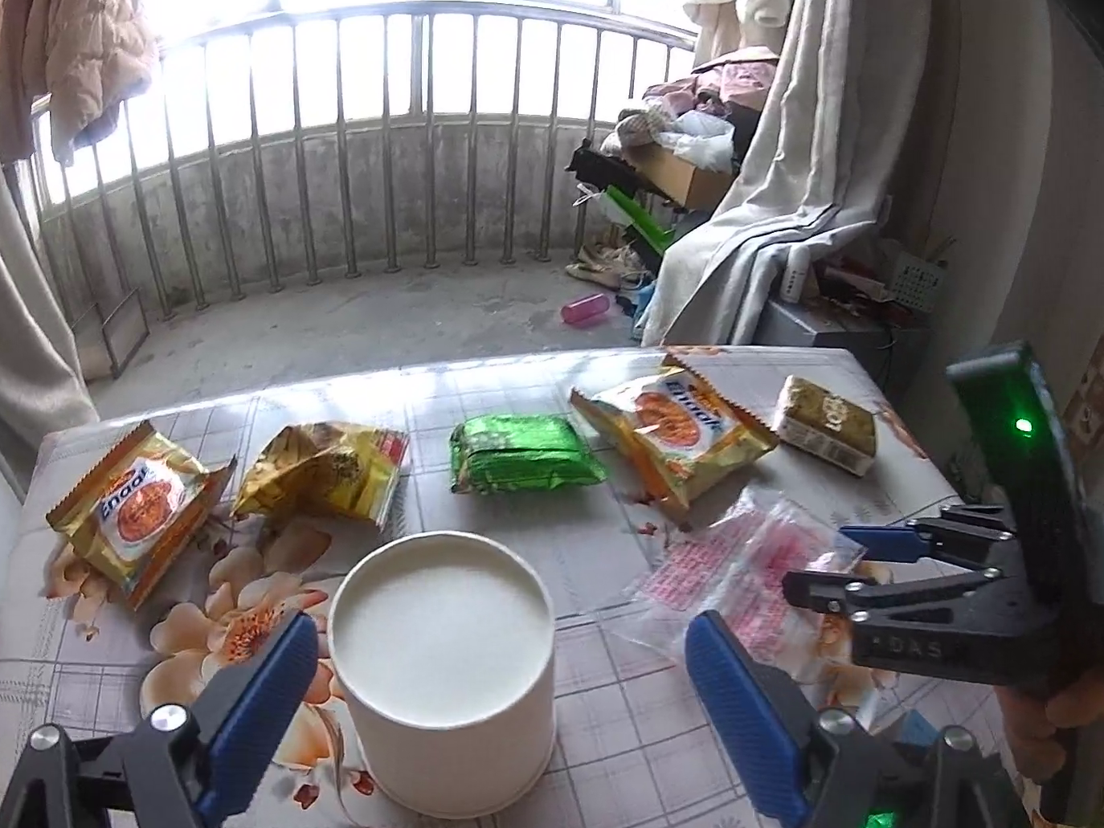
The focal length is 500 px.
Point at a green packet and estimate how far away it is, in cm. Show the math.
Position in the image: (497, 452)
Opposite edges: (451, 455), (588, 450)
Span in pixels = sqrt((588 - 451)^2 + (455 - 450)^2) = 137 px
Real span: about 7.0 cm
Depth = focal length * real span / span in pixels = 500 * 7.0 / 137 = 25.5 cm
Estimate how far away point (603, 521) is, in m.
0.245
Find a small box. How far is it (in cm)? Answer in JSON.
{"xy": [815, 420], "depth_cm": 27.1}
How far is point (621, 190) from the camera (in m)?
1.155
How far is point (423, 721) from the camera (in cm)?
9.3
